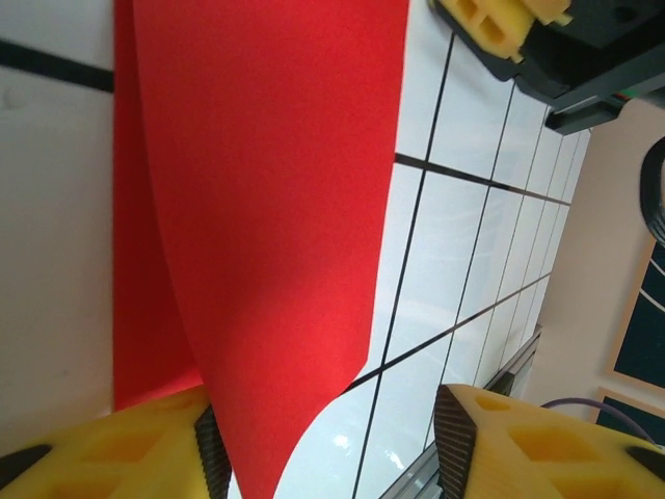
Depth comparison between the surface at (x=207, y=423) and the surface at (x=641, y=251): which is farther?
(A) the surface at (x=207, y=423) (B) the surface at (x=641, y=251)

B

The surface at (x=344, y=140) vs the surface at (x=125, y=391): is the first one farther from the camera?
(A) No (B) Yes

B

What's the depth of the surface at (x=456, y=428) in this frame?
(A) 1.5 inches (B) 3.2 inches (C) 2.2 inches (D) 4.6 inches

B

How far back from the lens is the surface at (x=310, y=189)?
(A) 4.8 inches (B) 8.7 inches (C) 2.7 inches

A

